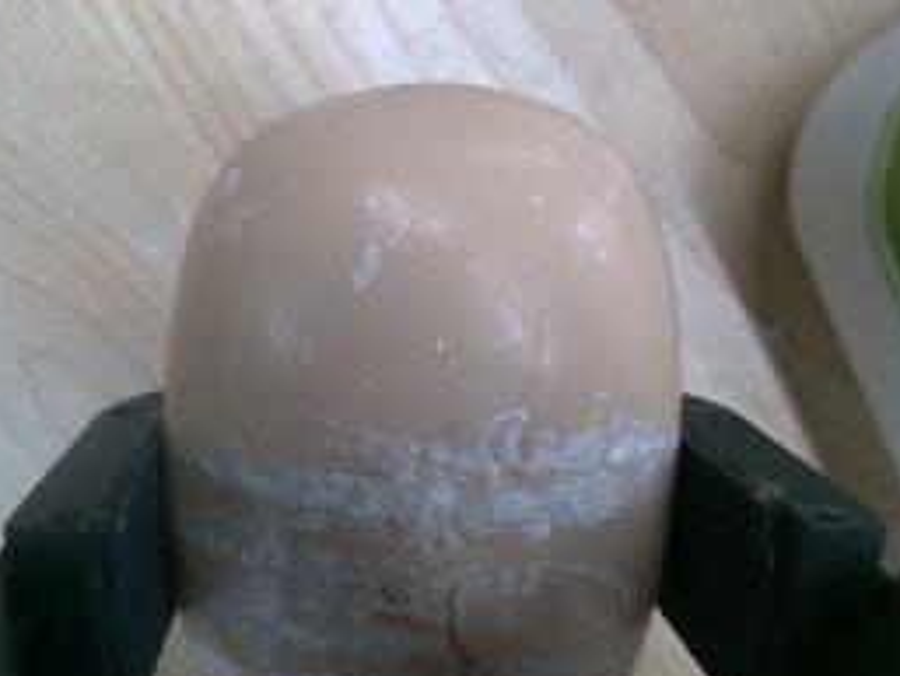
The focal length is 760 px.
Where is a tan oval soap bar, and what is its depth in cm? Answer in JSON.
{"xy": [414, 352], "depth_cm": 7.1}
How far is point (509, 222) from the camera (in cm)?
7.2
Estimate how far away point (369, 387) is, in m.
0.07
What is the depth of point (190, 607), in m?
0.09
